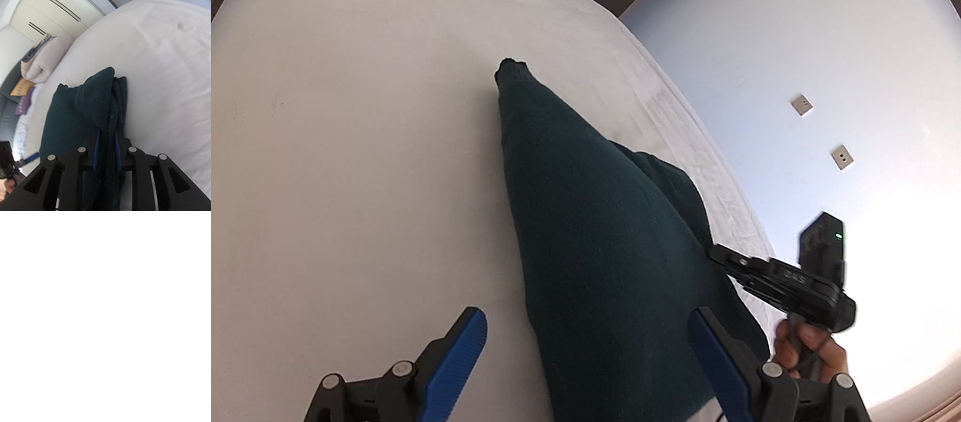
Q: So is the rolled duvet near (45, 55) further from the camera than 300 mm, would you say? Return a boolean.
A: True
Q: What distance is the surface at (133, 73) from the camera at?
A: 151 mm
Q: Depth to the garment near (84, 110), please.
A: 150 mm
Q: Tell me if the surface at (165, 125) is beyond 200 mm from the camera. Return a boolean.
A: False
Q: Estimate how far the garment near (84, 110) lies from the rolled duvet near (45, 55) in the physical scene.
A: 1005 mm
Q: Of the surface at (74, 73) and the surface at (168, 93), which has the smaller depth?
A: The surface at (168, 93)
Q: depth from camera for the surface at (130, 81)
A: 150 mm
